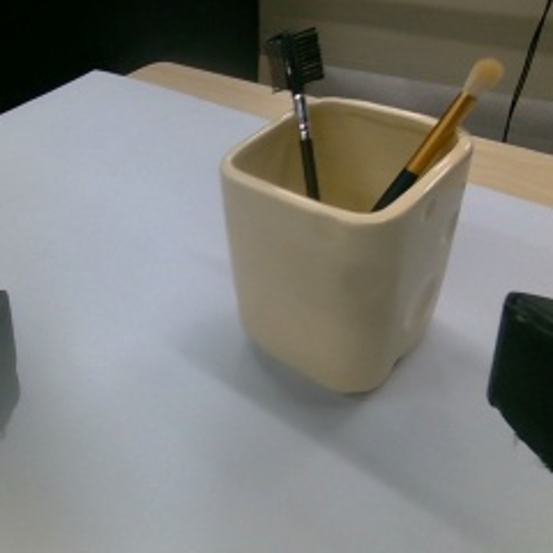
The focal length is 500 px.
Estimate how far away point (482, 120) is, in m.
1.413
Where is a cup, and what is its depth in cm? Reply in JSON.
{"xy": [337, 266], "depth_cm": 18.4}
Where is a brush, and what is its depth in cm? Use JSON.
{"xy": [487, 70], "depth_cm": 18.6}
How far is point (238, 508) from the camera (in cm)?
21.3
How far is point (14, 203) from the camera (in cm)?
42.2
